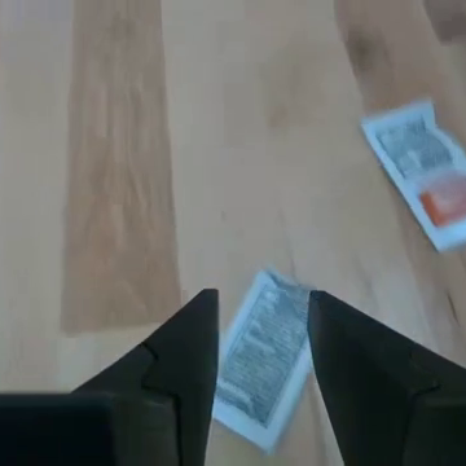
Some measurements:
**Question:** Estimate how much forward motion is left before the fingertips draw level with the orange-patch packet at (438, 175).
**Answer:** About 7.2 cm along the axis.

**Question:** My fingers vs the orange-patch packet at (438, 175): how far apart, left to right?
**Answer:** Close to 7.5 cm right.

